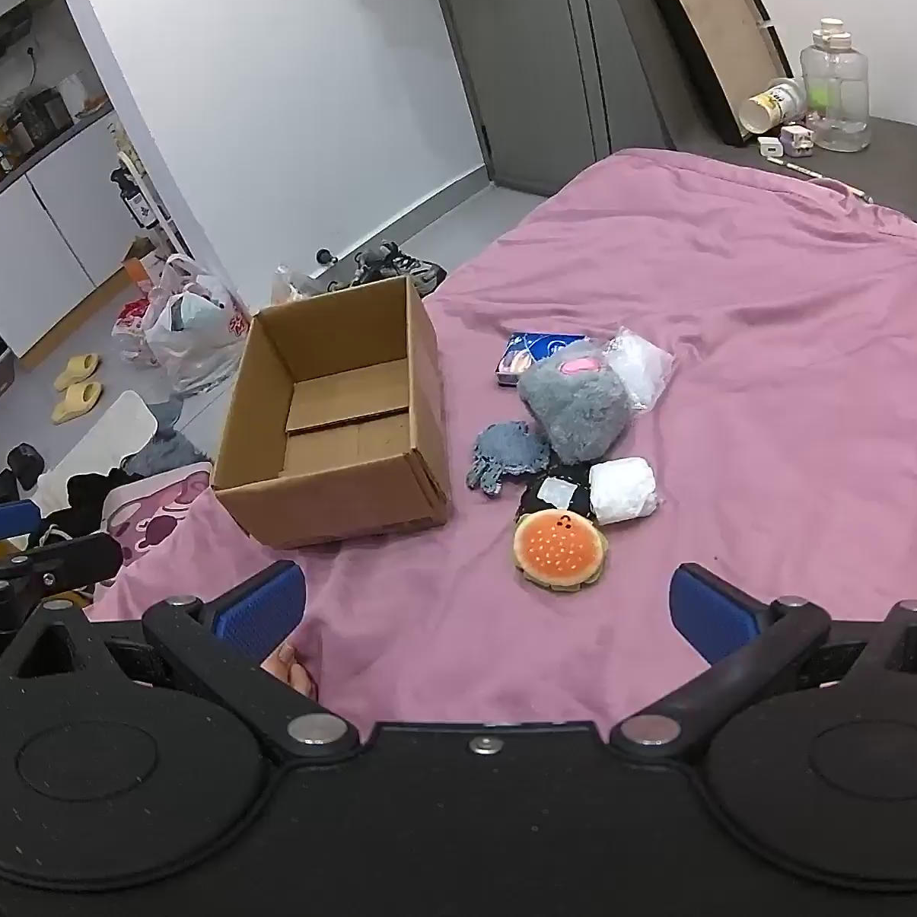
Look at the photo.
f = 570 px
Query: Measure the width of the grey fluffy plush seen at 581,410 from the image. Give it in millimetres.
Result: It measures about 64 millimetres.
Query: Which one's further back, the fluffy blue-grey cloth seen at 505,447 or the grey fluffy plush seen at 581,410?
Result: The fluffy blue-grey cloth is further.
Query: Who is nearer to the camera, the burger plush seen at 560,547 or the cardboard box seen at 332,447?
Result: That's the burger plush.
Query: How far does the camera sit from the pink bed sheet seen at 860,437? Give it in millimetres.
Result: 368 millimetres, roughly.
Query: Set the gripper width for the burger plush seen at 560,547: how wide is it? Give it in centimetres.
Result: roughly 6.1 centimetres
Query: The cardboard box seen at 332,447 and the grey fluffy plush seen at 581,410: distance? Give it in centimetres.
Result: Looks like 23.8 centimetres.
